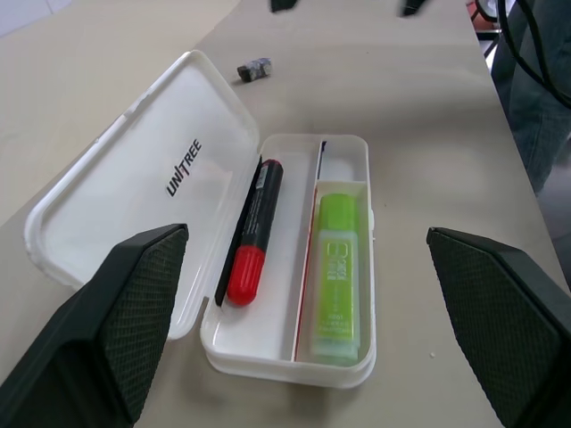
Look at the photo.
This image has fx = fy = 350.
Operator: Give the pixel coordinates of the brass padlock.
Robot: Not in this picture.
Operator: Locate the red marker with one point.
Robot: (254, 232)
